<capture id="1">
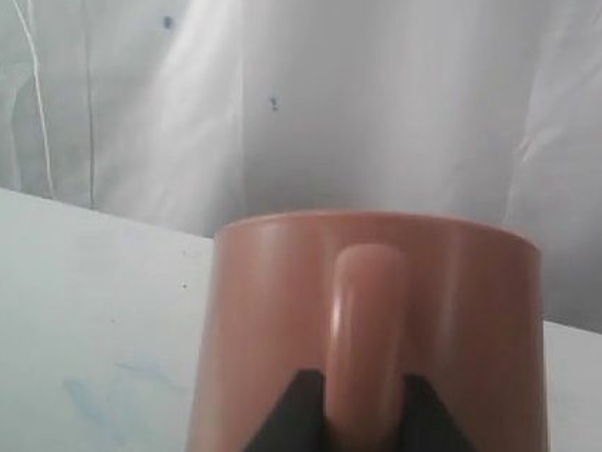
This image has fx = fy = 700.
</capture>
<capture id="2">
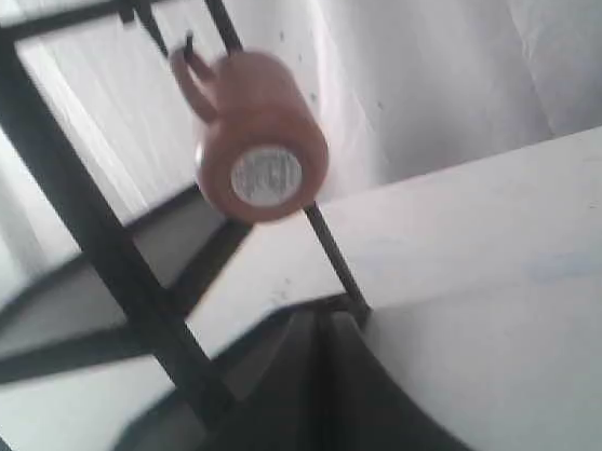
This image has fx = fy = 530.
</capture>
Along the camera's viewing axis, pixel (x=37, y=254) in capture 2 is 117.9cm out.
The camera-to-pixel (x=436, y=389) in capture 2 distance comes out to 38.8cm.
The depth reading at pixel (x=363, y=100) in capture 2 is 83.5cm.
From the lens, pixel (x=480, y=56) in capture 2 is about 74.2cm away.
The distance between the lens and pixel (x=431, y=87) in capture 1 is 57.1cm.
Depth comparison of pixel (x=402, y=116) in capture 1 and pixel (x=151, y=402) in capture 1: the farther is pixel (x=402, y=116) in capture 1.
